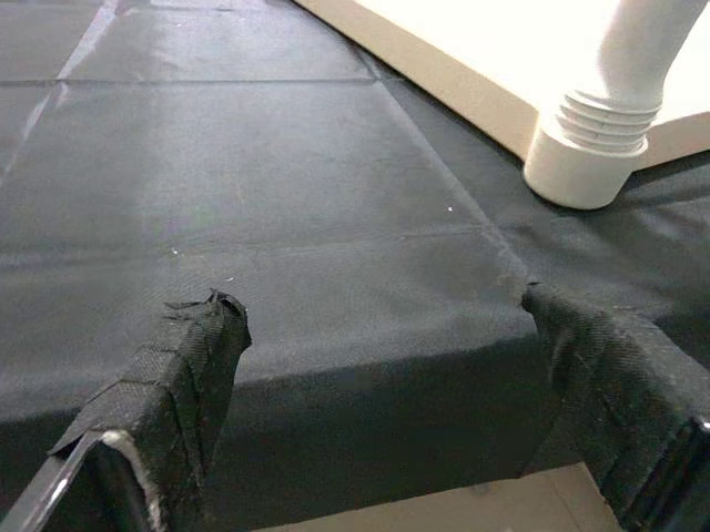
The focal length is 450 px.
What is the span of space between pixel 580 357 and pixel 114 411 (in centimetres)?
7.8

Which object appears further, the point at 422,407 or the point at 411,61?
the point at 411,61

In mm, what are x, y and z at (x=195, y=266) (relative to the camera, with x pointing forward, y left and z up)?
(204, 73, 1)

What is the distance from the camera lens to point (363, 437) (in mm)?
189

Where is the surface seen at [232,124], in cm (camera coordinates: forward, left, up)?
(30.0, 8.3, 9.8)

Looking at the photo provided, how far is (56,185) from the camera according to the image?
24.0 centimetres

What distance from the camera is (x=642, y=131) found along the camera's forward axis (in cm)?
23.4

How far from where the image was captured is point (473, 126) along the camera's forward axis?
34.1 cm

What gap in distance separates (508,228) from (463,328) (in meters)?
0.087

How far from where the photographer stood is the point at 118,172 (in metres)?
0.251

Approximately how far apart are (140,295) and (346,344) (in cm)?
9.2

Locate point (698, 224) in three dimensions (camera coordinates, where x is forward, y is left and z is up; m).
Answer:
(0.263, -0.205, 0.027)

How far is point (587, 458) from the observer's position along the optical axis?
7.9 cm

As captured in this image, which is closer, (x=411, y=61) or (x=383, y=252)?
(x=383, y=252)

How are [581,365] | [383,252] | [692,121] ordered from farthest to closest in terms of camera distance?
1. [692,121]
2. [383,252]
3. [581,365]

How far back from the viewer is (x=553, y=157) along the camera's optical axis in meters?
0.255

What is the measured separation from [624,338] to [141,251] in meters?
0.200

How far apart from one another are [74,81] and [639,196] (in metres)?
0.403

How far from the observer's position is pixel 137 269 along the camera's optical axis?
0.202 meters

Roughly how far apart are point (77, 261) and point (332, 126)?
18.4cm

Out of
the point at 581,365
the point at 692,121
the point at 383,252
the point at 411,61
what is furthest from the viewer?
the point at 411,61

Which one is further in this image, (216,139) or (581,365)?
(216,139)

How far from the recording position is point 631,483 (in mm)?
67
